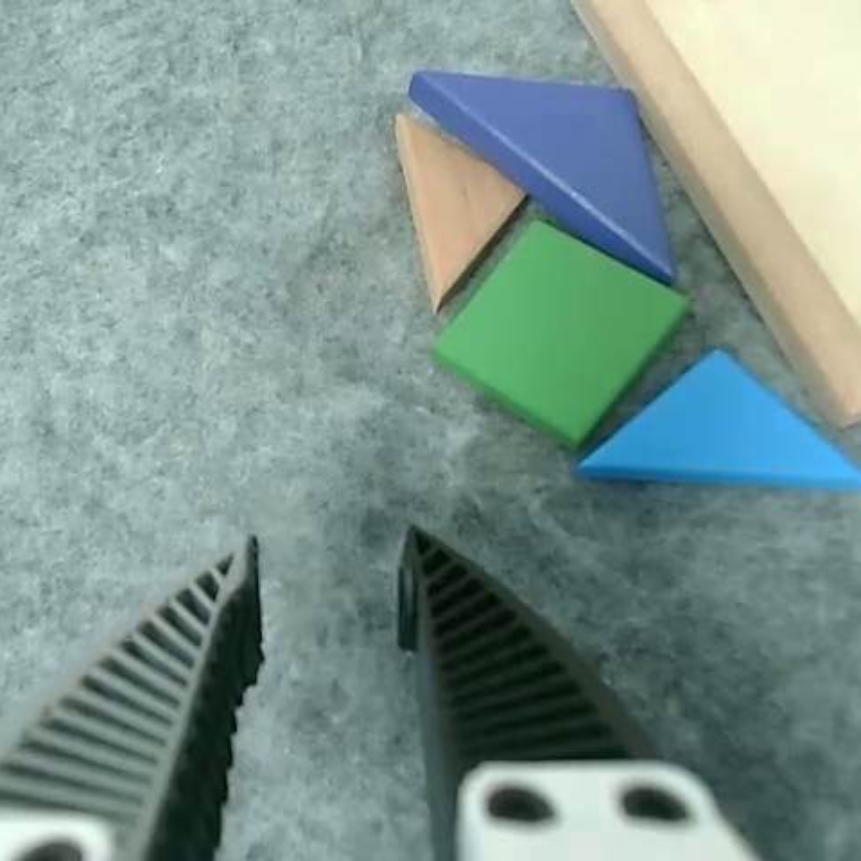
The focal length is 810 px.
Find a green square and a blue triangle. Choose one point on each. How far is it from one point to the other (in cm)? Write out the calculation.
Green square: pixel (560, 330), depth ≈ 14.9 cm
Blue triangle: pixel (720, 431), depth ≈ 13.6 cm
Gap in the image plane ≈ 2.9 cm
Depth gap = 14.9 - 13.6 = 1.3 cm
Straight-line distance = √(gap in the image plane² + depth gap²) = √(2.9² + 1.3²) = 3.2 cm
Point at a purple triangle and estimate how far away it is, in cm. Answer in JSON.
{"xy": [556, 149], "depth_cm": 15.7}
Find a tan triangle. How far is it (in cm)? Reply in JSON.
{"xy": [454, 198], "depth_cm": 16.5}
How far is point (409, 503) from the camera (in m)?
0.156
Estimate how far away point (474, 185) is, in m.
0.165
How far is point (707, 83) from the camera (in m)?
0.159
